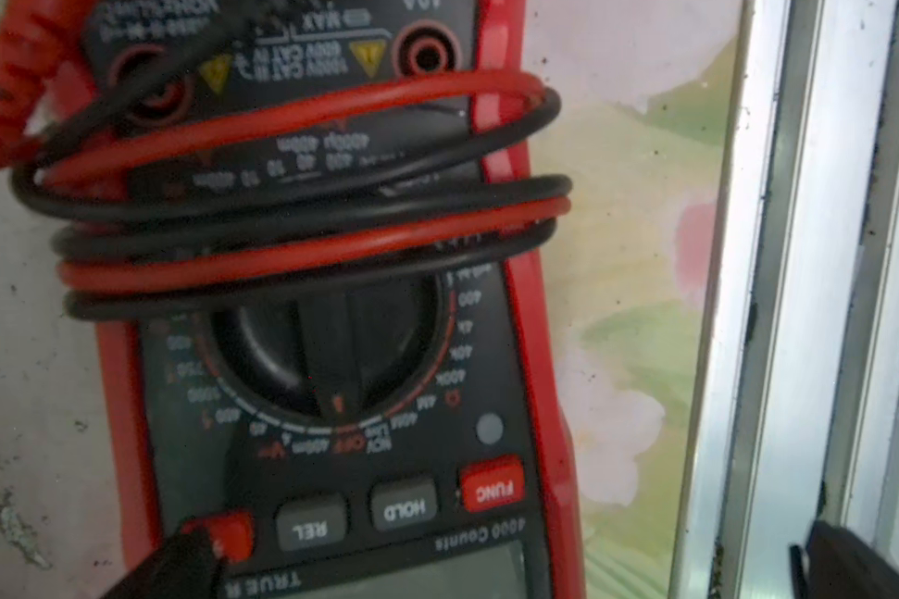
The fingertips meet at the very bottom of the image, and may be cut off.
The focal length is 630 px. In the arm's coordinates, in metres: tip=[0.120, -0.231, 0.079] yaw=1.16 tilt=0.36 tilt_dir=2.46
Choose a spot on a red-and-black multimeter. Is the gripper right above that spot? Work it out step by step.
Red-and-black multimeter: pixel (339, 421)
Where the gripper would land: (502, 507)
Gap right in the picture ≈ -0.027 m
Gap up in the picture ≈ 0.018 m
Picture right, in the arm's axes = (cos(yaw), sin(yaw)) = (cos(1.16), sin(1.16)) = (0.399, 0.917)
Picture up, in the arm's axes = (-sin(yaw), cos(yaw)) = (-0.917, 0.399)
Move = gap right * picture right + gap up * picture up = -0.027 * (0.399, 0.917) + 0.018 * (-0.917, 0.399) = (-0.027, -0.018) m
New position = tip + move = (0.120, -0.231) + (-0.027, -0.018) = (0.093, -0.249) m
Distance to move = sqrt((-0.027)^2 + (-0.018)^2) = 0.032 m
Lined up (within 0.02 m)? 0.032 >= 0.02, so no
